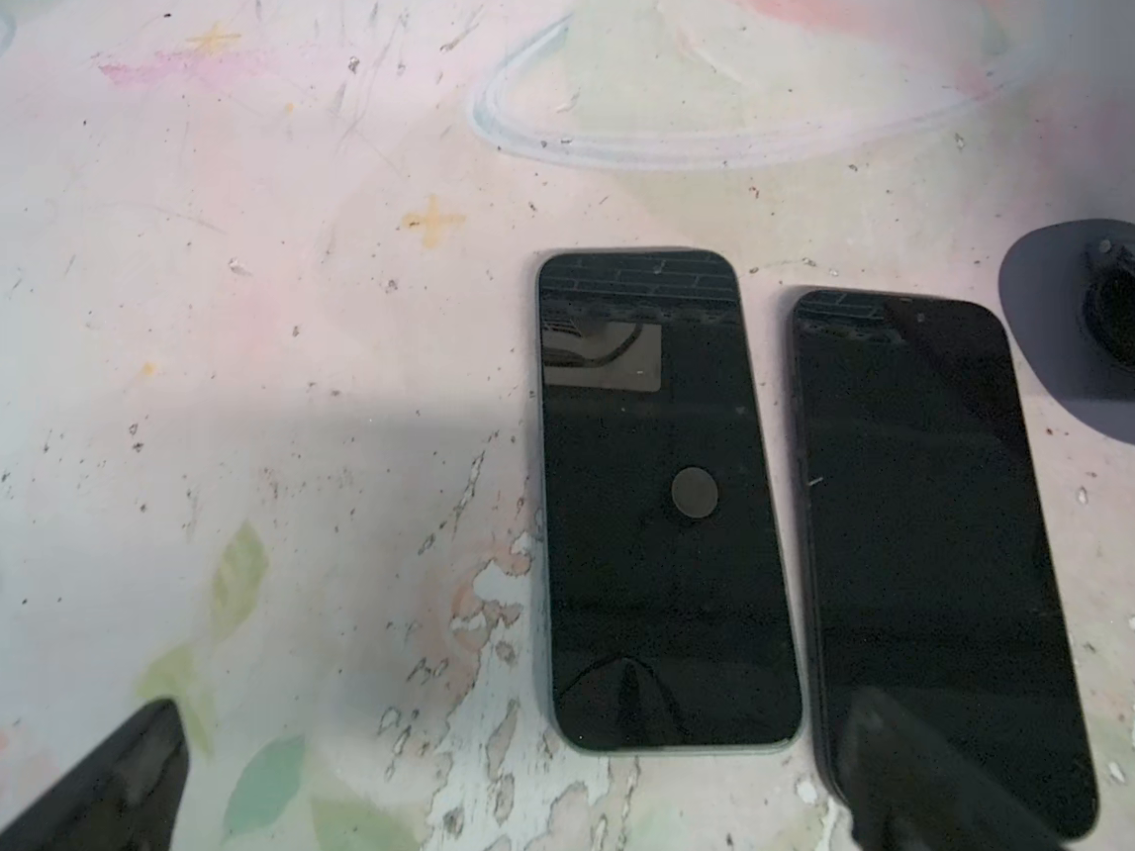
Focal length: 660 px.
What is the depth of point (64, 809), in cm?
7.2
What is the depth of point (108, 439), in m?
0.227
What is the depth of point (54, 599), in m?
0.207
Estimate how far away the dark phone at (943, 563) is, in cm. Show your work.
Real span ≈ 7.4 cm
Endpoints: (808, 575), (1049, 555)
Apparent span = √((1049 - 808)² + (575 - 555)²) = 242 px
Depth = focal length × real span / apparent span = 660 × 7.4 / 242 = 20.2 cm
